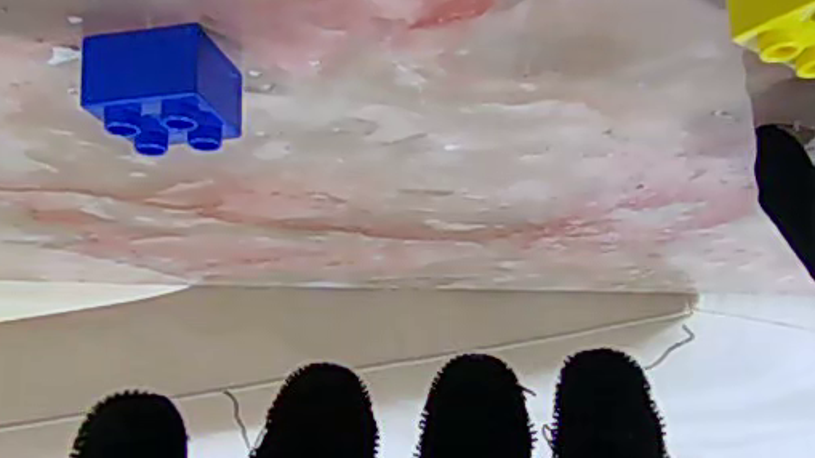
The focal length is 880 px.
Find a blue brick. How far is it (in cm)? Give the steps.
Pixel: (157, 71)
Endpoints: (82, 94), (240, 84)
Size in pixels = √((240 - 82)² + (94 - 84)²) = 158 px
True size ≈ 4.0 cm
Distance from the camera = focal length · true size / size in pixels = 880 · 4.0 / 158 = 22.3 cm
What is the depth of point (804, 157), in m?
0.295
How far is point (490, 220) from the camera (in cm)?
41.6
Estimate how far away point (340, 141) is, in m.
0.306
